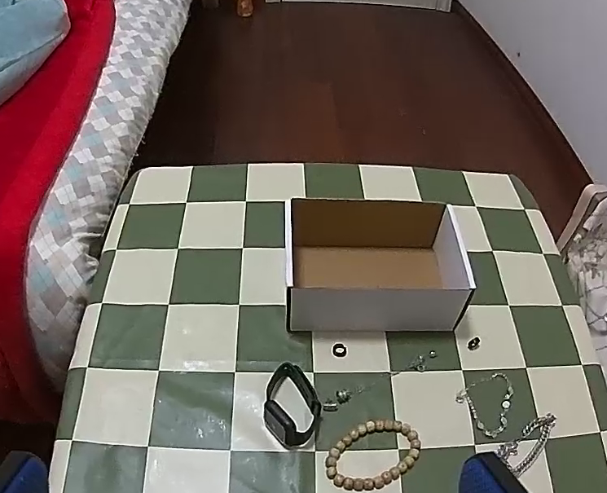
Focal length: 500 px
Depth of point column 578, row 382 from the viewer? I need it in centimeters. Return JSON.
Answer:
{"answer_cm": 47.7}
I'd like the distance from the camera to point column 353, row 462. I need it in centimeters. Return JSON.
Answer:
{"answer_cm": 41.5}
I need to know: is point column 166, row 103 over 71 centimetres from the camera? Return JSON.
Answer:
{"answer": true}
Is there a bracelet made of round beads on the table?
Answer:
Yes, a beaded bracelet is lying near the front of the table.
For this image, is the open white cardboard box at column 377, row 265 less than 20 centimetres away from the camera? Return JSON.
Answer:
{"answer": false}
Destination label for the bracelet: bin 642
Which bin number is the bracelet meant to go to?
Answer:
Bin 642
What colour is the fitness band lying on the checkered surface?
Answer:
Black
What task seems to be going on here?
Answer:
It looks like the small accessories on the table are about to be put away in the box.
